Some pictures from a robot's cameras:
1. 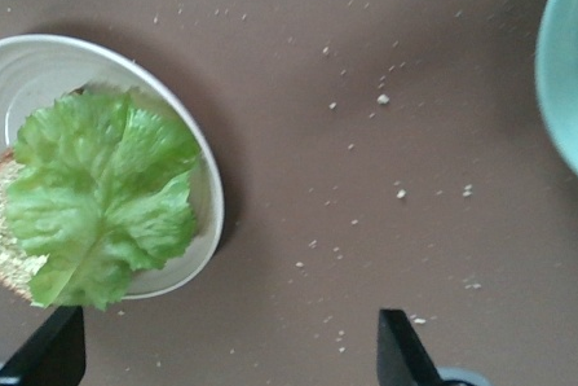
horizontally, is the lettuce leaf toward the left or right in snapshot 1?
left

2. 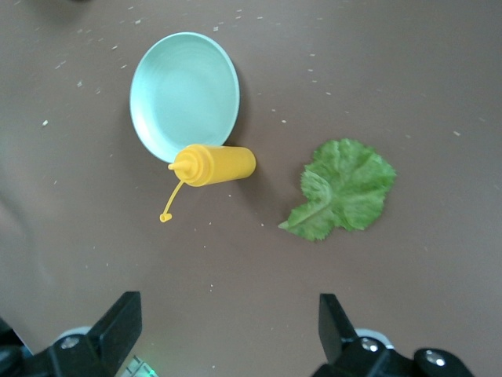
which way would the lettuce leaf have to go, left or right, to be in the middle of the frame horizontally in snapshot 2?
left

